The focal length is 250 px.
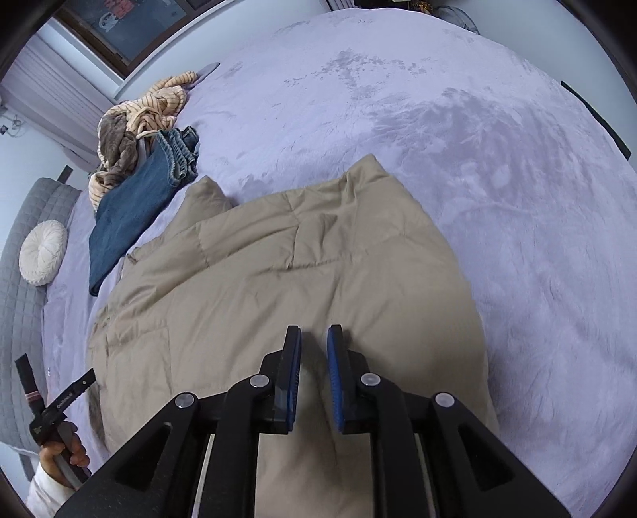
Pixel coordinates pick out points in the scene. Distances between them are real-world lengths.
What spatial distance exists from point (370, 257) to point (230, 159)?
318 millimetres

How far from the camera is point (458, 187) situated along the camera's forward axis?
18.4 centimetres

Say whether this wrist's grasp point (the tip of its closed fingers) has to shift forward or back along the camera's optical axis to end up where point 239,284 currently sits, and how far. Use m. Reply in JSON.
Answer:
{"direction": "forward", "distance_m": 0.029}

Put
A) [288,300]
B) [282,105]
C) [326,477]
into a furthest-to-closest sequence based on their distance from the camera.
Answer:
[282,105], [288,300], [326,477]

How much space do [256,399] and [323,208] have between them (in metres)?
0.15

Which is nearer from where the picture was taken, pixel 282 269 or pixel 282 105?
pixel 282 269

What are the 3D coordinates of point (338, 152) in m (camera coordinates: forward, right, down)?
(0.247, 0.029, -0.132)

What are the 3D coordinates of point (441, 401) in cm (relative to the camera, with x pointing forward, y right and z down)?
(6.4, 4.2, 4.2)

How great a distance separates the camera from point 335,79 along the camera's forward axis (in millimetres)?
337

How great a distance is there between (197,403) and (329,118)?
34.2cm

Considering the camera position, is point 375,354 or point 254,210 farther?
point 254,210

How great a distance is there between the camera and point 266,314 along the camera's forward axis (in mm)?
142

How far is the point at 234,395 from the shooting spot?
0.07 meters

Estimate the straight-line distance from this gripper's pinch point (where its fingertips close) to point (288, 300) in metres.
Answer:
0.03

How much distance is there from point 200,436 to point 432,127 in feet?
1.02

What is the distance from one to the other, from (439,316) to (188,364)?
16.5 centimetres

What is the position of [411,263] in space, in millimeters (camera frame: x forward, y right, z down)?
(131, 56, -5)

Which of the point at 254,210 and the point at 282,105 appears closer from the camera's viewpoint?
the point at 254,210

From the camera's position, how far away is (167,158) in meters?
0.41

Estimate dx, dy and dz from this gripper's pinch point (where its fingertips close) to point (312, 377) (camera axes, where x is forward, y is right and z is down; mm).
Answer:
(-8, -1, 19)

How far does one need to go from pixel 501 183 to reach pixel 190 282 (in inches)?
11.26

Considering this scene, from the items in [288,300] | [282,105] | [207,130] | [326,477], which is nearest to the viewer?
[326,477]

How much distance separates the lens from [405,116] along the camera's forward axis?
0.766 ft

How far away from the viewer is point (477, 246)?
0.537 ft

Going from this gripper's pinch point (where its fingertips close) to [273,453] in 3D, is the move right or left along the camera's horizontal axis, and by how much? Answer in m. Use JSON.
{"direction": "left", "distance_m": 0.023}

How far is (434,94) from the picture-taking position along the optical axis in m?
0.23

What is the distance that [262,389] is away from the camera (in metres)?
0.07
